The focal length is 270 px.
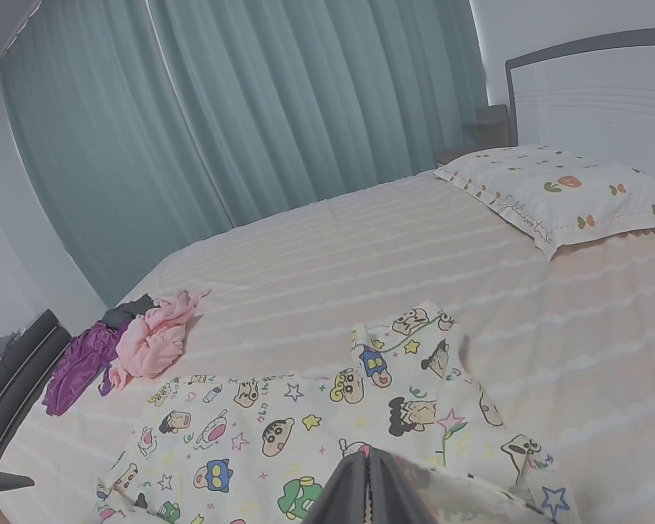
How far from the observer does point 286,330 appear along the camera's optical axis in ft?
1.477

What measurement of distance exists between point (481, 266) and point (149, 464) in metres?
0.613

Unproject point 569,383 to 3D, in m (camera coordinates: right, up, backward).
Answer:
(0.250, -0.115, -0.191)

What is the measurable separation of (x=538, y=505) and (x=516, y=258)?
0.396 metres

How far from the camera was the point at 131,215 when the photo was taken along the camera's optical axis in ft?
5.705

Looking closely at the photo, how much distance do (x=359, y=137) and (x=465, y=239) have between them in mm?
1133

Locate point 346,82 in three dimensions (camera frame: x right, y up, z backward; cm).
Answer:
(7.8, 95.8, -132.6)

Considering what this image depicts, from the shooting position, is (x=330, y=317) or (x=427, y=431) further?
(x=330, y=317)

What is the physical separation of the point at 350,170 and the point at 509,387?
4.806 ft

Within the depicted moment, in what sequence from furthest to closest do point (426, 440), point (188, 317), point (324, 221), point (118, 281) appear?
point (118, 281) > point (324, 221) > point (188, 317) > point (426, 440)

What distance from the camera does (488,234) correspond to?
20.16 inches

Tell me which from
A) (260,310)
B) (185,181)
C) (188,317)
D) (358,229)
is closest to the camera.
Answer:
(260,310)

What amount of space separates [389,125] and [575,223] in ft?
4.084

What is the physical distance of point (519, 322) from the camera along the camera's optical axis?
28.8 centimetres

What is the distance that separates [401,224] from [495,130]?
950mm

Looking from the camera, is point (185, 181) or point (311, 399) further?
point (185, 181)

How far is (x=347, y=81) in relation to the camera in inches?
52.05

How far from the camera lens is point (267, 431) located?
0.279 metres

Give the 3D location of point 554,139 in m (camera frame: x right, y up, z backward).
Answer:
(0.782, 0.484, -0.739)

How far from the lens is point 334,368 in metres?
0.333

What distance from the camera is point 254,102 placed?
140.4cm

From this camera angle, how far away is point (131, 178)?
1618 mm

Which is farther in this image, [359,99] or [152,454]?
[359,99]
